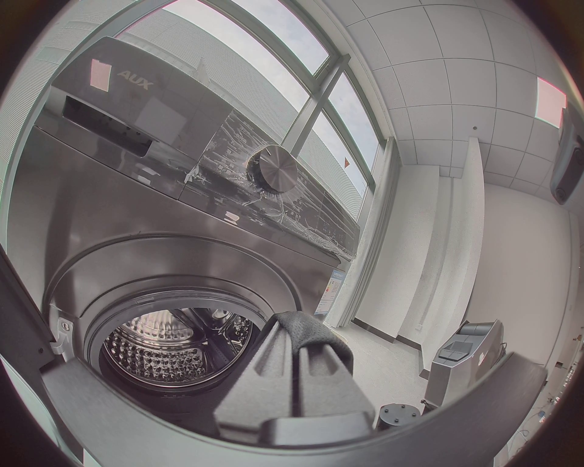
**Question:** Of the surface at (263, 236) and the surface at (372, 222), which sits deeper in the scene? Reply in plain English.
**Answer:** As for the surface at (263, 236) and the surface at (372, 222), the farther away is the surface at (372, 222).

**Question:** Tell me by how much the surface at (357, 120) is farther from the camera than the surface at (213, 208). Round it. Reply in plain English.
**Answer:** The surface at (357, 120) is farther from the camera than the surface at (213, 208) by 141 centimetres.

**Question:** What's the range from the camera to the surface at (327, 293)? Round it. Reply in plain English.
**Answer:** The depth of the surface at (327, 293) is 34 centimetres.

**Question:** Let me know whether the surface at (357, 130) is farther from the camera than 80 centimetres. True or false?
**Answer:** true

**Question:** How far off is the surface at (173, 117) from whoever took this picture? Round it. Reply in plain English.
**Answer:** In this image, the depth of the surface at (173, 117) is roughly 10 centimetres.

